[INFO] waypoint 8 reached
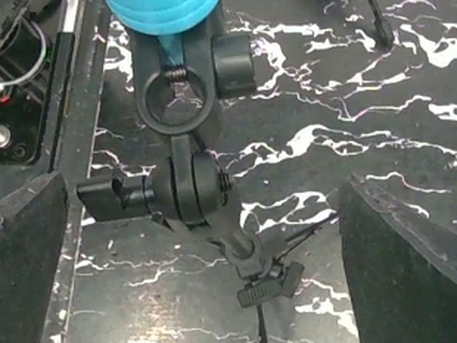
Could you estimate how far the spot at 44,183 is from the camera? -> About 13.5 centimeters.
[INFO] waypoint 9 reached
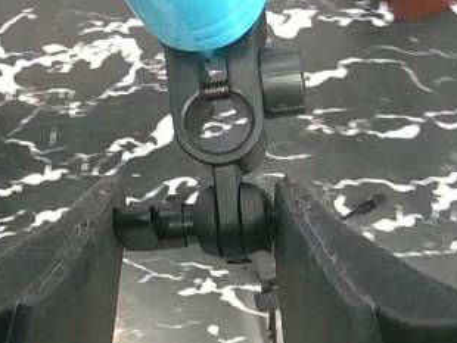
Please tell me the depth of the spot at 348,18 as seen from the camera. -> About 48.5 centimeters from the camera.
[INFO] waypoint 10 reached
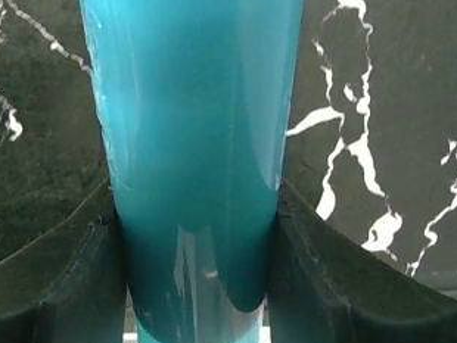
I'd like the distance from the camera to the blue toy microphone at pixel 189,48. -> The camera is 7.7 centimeters from the blue toy microphone at pixel 189,48.
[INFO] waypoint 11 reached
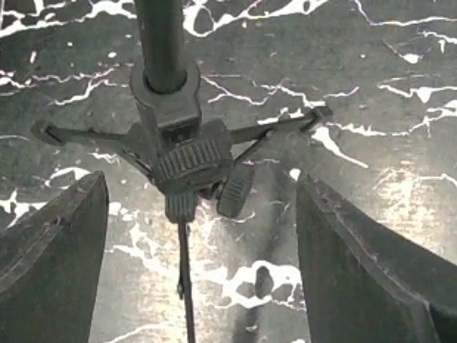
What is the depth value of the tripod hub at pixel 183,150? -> The depth is 15.0 centimeters.
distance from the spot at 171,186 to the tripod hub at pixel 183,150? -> Around 1.2 centimeters, point to point.
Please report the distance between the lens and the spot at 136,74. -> Roughly 15.1 centimeters.
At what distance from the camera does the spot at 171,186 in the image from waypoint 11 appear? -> Estimated at 15.7 centimeters.
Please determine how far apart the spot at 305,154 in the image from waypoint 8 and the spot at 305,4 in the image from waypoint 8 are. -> My estimate is 13.6 centimeters.
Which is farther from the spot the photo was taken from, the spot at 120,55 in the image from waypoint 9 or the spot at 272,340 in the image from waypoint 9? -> The spot at 120,55 in the image from waypoint 9 is further.
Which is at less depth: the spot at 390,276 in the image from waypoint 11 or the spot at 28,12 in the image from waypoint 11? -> the spot at 390,276 in the image from waypoint 11
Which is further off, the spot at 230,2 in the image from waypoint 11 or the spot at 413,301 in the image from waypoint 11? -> The spot at 230,2 in the image from waypoint 11 is the farther one.
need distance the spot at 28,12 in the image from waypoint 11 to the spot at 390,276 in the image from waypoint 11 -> My estimate is 34.0 centimeters.
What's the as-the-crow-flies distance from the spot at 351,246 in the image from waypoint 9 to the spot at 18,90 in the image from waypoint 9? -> approx 45.0 centimeters
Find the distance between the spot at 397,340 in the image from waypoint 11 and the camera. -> It's roughly 7.5 centimeters from the lens.
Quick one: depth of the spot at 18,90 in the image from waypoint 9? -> 48.8 centimeters.
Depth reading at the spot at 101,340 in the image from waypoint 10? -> Its depth is about 9.8 centimeters.
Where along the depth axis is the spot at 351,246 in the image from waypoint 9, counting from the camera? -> Approximately 9.3 centimeters.
